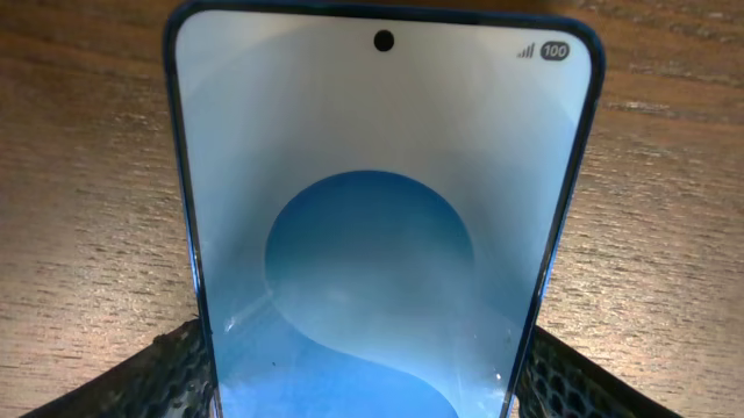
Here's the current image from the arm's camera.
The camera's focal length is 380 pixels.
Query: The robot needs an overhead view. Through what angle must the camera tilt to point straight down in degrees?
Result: 22
